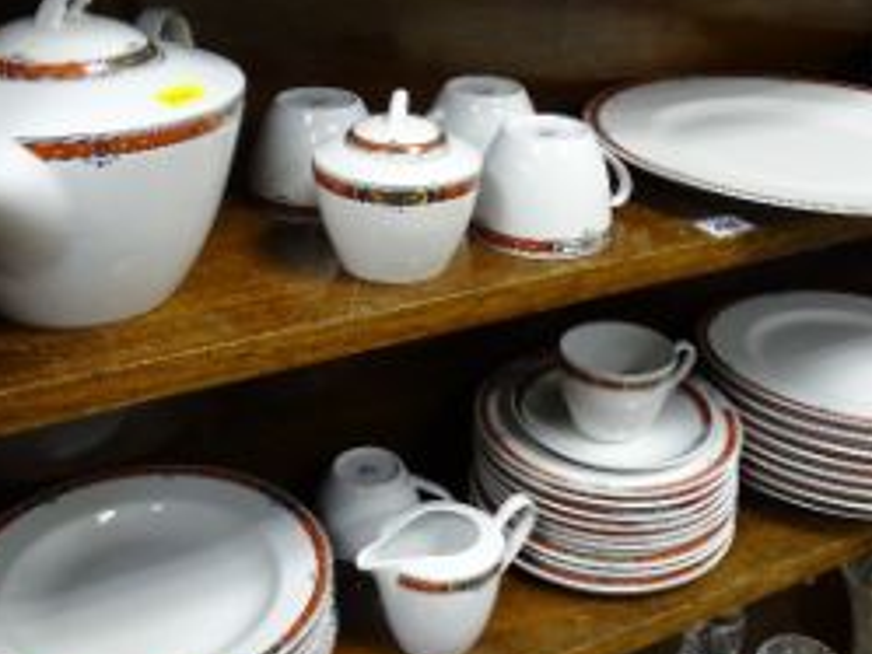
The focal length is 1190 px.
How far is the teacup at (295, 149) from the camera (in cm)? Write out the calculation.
Endpoints: (335, 87), (268, 202)
Actual size ~ 9.3 cm
Size in pixels = sqrt((335 - 268)**2 + (202 - 87)**2) = 133 px
Distance from the camera = focal length * actual size / size in pixels = 1190 * 9.3 / 133 = 83.2 cm
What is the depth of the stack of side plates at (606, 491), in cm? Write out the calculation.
Endpoints: (468, 476), (742, 476)
Actual size ~ 22.1 cm
Size in pixels = 742 - 468 = 274 px
Distance from the camera = focal length * actual size / size in pixels = 1190 * 22.1 / 274 = 96.0 cm
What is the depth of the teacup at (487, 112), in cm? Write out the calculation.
Endpoints: (448, 134), (517, 80)
Actual size ~ 6.2 cm
Size in pixels = sqrt((517 - 448)**2 + (134 - 80)**2) = 88 px
Distance from the camera = focal length * actual size / size in pixels = 1190 * 6.2 / 88 = 83.8 cm
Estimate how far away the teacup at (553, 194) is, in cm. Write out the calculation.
Endpoints: (479, 187), (633, 187)
Actual size ~ 10.1 cm
Size in pixels = 633 - 479 = 154 px
Distance from the camera = focal length * actual size / size in pixels = 1190 * 10.1 / 154 = 78.0 cm
